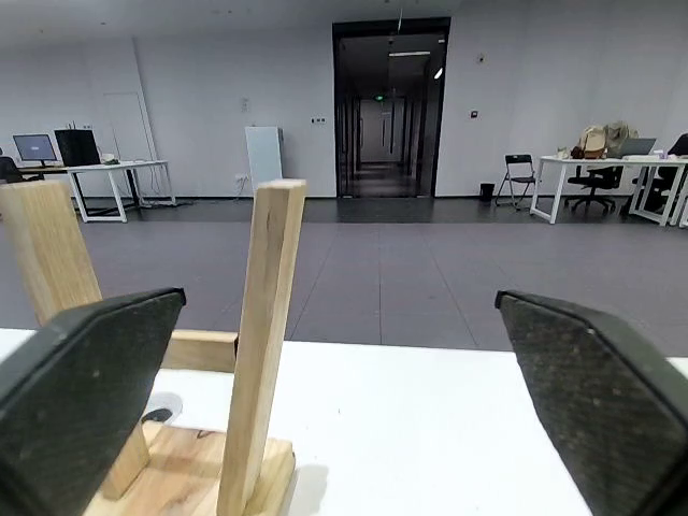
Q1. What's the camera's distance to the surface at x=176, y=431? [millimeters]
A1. approx. 281 mm

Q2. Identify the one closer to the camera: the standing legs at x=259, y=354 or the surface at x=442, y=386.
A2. the standing legs at x=259, y=354

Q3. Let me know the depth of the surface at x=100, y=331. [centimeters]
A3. approx. 6.3 cm

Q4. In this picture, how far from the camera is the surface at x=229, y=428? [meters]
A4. approx. 0.199 m

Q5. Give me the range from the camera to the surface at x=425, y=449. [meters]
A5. approx. 0.285 m

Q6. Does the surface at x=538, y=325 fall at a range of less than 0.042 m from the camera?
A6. no

